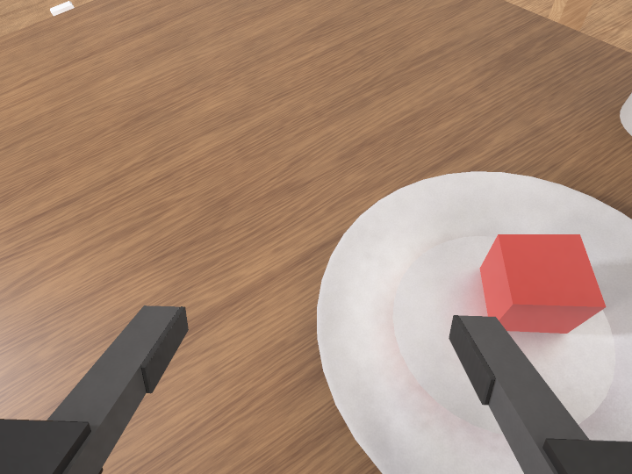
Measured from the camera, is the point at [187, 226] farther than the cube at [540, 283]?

Yes.

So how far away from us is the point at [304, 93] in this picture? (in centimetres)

31.7 cm.

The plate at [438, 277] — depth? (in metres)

0.202 m.

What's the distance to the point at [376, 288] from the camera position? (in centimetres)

19.9 cm.

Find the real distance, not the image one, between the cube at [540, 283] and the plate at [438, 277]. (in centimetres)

5.4 cm.

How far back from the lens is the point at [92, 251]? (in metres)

0.253 m.

